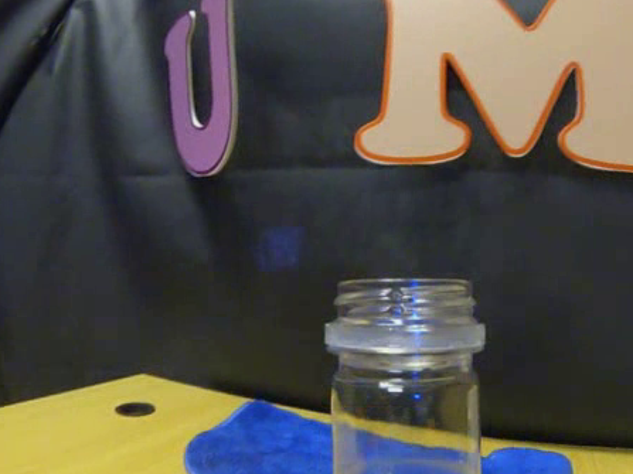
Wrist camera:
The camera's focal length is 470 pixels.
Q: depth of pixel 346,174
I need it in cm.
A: Looks like 52.1 centimeters.
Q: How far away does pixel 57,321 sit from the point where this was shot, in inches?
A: About 24.7 inches from the camera.
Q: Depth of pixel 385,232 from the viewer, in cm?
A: It's about 49.9 centimeters away.
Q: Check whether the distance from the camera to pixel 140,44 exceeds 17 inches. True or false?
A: true
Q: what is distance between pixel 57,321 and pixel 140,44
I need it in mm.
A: ~532 millimeters
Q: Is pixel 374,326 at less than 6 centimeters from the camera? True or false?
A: false
